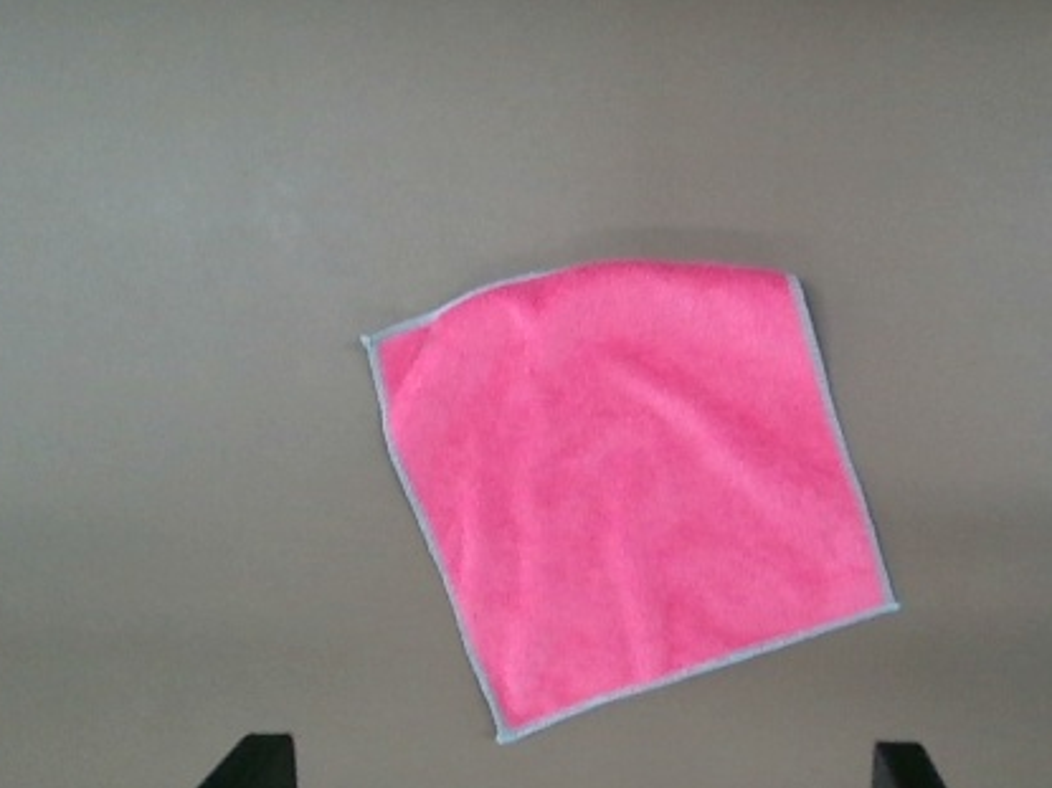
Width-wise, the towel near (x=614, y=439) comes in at 9.1 inches.
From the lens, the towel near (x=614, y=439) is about 20.9 inches away.
